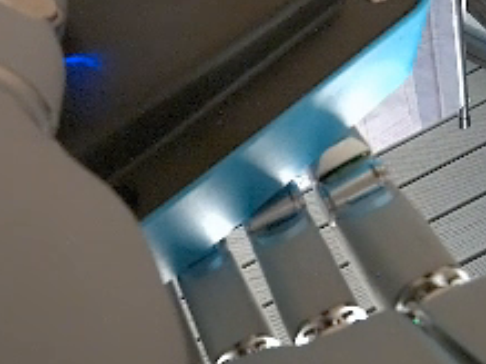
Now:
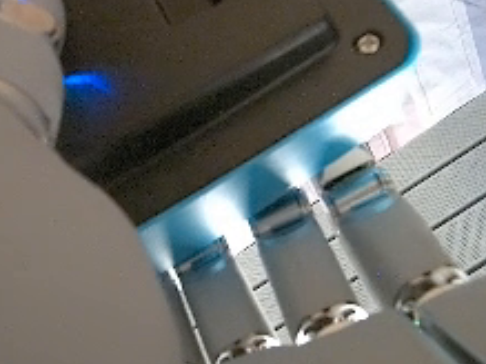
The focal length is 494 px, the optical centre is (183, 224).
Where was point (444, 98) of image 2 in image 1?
[383, 131]
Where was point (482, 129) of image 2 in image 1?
[415, 169]
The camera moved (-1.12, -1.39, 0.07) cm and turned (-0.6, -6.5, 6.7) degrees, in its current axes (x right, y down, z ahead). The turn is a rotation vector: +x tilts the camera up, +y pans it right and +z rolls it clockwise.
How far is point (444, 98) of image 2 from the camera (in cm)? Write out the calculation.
Match in image 1: (383, 131)
Lens distortion: small, but non-square pixels can throw off triangulation
Depth by eye: about 103.3 cm
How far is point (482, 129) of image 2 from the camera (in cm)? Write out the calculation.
Match in image 1: (415, 169)
Lens distortion: small, but non-square pixels can throw off triangulation
Depth by eye: about 211.2 cm
